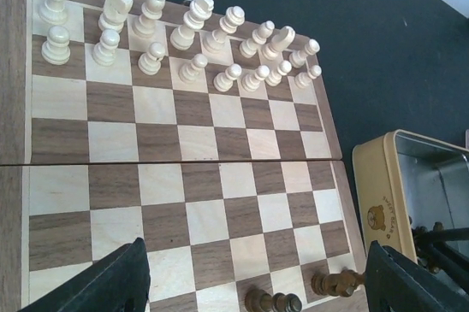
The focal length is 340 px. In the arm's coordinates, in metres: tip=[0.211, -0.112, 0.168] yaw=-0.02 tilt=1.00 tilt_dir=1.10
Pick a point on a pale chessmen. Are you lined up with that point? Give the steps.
Pale chessmen: pixel (144, 25)
Going straight down, the gripper lands at: (131, 277)
Gap right in the image: about -0.021 m (measured in the arm's xy plane; from this camera angle, the point appears right of the landing spot)
Gap up in the image: about 0.178 m
Image right, in the arm's axes = (cos(yaw), sin(yaw)) = (cos(-0.02), sin(-0.02)) = (1.000, -0.020)
Image up, in the arm's axes = (-sin(yaw), cos(yaw)) = (0.020, 1.000)
Move = gap right * image right + gap up * image up = -0.021 * (1.000, -0.020) + 0.178 * (0.020, 1.000) = (-0.017, 0.178) m
Target = tip + move = (0.211, -0.112) + (-0.017, 0.178) = (0.194, 0.066) m
Distance to move = sqrt((-0.017)^2 + 0.178^2) = 0.179 m
Lined up (within 0.02 m)? 0.179 >= 0.02, so no
